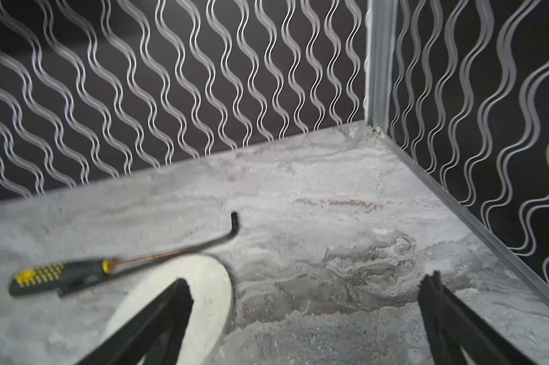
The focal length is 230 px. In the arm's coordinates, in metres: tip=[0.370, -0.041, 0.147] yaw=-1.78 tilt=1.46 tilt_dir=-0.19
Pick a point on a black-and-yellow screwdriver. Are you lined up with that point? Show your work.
Black-and-yellow screwdriver: at (68, 277)
Going straight down, the gripper lands: below the image
Error right in the image: about -0.277 m
Error up in the image: about 0.099 m
Image right, in the arm's axes = (cos(yaw), sin(yaw)) = (cos(-1.78), sin(-1.78)) = (-0.208, -0.978)
Image up, in the arm's axes = (-sin(yaw), cos(yaw)) = (0.978, -0.208)
Move = error right * image right + error up * image up = -0.277 * (-0.208, -0.978) + 0.099 * (0.978, -0.208) = (0.154, 0.250) m
Target = tip + move = (0.370, -0.041) + (0.154, 0.250) = (0.524, 0.209) m
Distance to move = sqrt(0.154^2 + 0.250^2) = 0.294 m
Lined up (within 0.02 m)? 0.294 >= 0.02, so no
